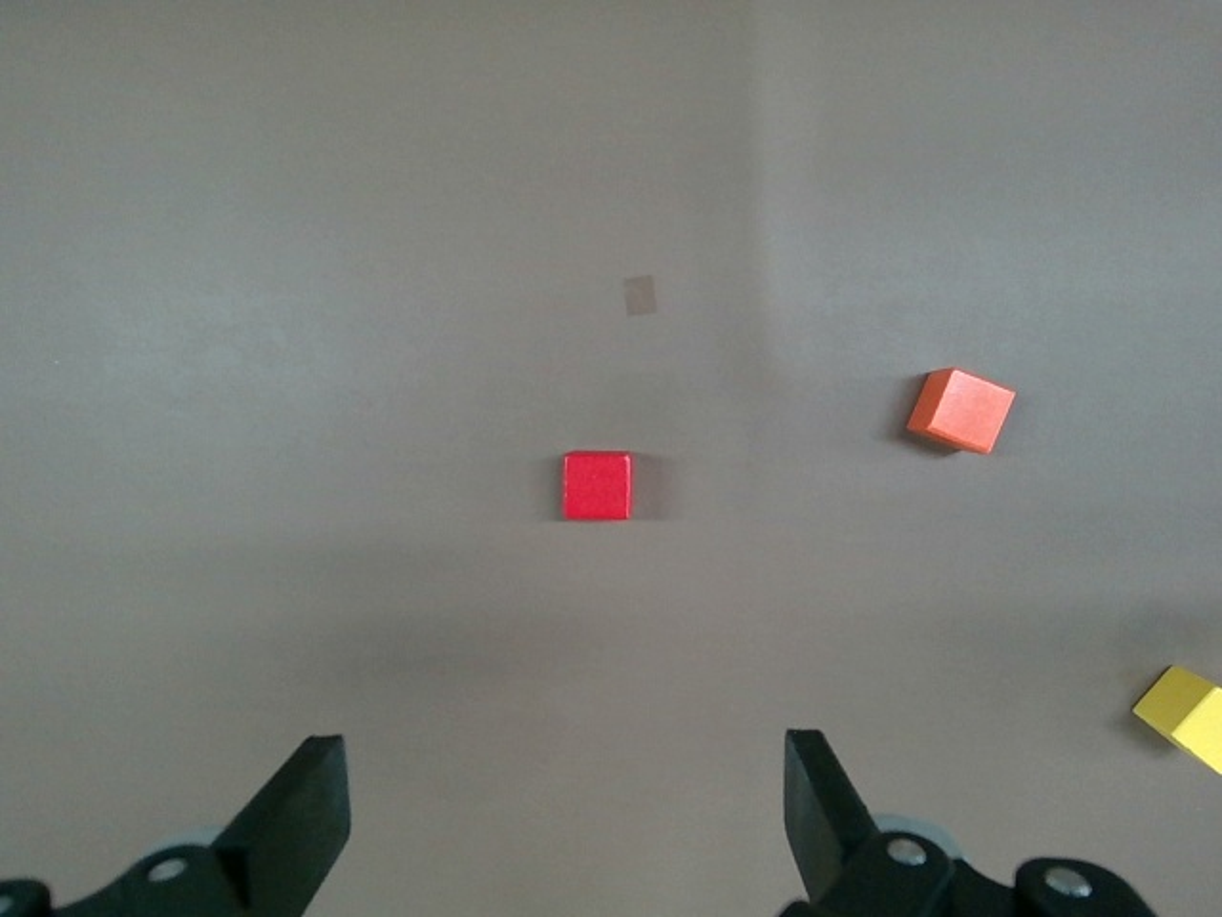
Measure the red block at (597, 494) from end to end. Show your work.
Physical size: about 5.0 cm
Edge pixels: (597, 451), (597, 518)
Size in pixels = 518 - 451 = 67 px
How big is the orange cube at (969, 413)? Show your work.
Physical size: about 6.1 cm
Edge pixels: (920, 393), (1001, 427)
Size in pixels = sqrt((1001 - 920)^2 + (427 - 393)^2) = 88 px
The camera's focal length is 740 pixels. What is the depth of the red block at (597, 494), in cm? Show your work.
Depth = focal length * physical size / size in pixels = 740 * 5.0 / 67 = 55.2 cm
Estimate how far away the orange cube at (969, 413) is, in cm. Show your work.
Depth = focal length * physical size / size in pixels = 740 * 6.1 / 88 = 51.3 cm
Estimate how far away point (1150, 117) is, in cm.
55.4
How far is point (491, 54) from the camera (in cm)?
57.4
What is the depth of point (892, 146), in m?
0.564
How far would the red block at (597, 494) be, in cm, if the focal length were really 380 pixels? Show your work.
Depth = focal length * physical size / size in pixels = 380 * 5.0 / 67 = 28.4 cm
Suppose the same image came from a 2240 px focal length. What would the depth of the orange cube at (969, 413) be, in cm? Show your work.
Depth = focal length * physical size / size in pixels = 2240 * 6.1 / 88 = 155.3 cm
